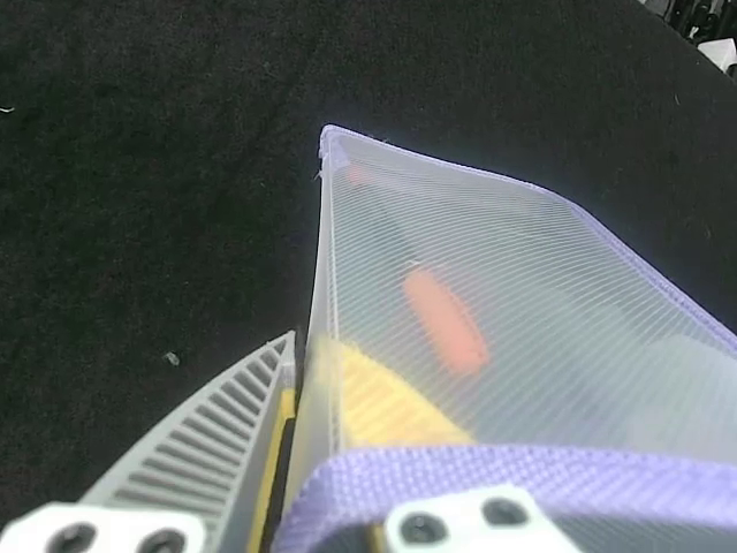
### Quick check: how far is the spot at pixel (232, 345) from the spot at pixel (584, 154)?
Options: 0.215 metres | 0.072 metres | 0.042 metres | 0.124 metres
0.215 metres

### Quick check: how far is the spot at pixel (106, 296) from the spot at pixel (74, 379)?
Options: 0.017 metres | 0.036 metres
0.036 metres

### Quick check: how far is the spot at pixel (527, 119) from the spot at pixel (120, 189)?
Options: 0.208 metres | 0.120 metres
0.208 metres

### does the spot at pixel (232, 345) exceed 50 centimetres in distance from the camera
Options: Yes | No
No

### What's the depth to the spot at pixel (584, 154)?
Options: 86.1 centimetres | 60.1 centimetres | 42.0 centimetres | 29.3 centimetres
29.3 centimetres

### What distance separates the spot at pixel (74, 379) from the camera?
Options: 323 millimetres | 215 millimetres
215 millimetres

